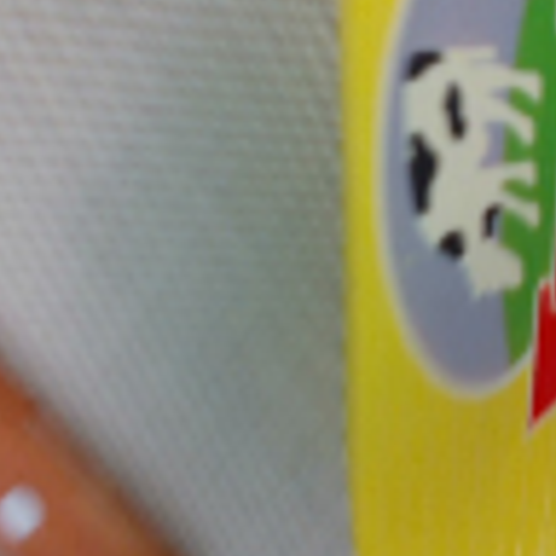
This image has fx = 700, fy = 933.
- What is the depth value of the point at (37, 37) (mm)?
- 99 mm
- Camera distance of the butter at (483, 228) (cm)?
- 8.6 cm
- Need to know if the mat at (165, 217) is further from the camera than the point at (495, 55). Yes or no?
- yes
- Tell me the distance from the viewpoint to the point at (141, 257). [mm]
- 110 mm
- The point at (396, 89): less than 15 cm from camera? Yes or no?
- yes
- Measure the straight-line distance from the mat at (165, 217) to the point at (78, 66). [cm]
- 2.0 cm
